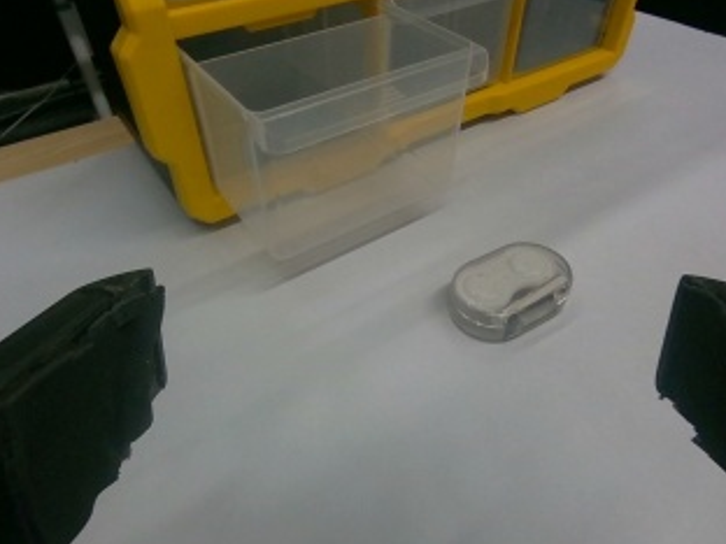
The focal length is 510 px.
**Looking at this photo, what's the depth of the surface at (499, 347) (centimetres)? Roughly is fine.**
24 cm

**Looking at this photo, what's the depth of the surface at (673, 212) (centimetres)? Roughly is fine.**
31 cm

**Looking at this photo, what's the depth of the surface at (571, 224) (centimetres)? Roughly is fine.**
30 cm

**Looking at this photo, what's the depth of the surface at (445, 161) (centimetres)? Roughly is fine.**
27 cm

